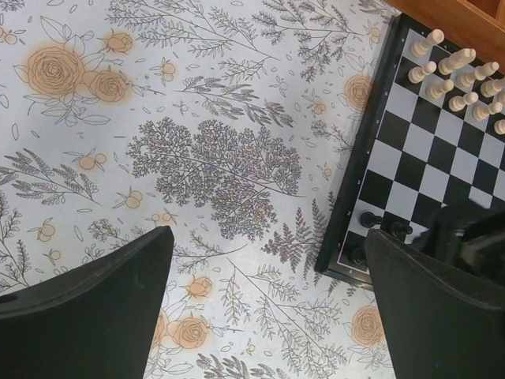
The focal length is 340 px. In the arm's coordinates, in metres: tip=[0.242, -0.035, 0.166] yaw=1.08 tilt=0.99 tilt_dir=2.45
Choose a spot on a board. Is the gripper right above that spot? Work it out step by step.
Board: at (432, 159)
Where the gripper would land: (220, 228)
Error right in the image ≈ 0.216 m
Error up in the image ≈ 0.073 m
Image right, in the arm's axes = (cos(yaw), sin(yaw)) = (cos(1.08), sin(1.08)) = (0.471, 0.882)
Image up, in the arm's axes = (-sin(yaw), cos(yaw)) = (-0.882, 0.471)
Move = error right × image right + error up × image up = 0.216 × (0.471, 0.882) + 0.073 × (-0.882, 0.471) = (0.037, 0.225) m
New position = tip + move = (0.242, -0.035) + (0.037, 0.225) = (0.279, 0.190) m
Distance to move = √(0.037² + 0.225²) = 0.228 m
Lined up (within 0.02 m)? 0.228 ≥ 0.02, so no
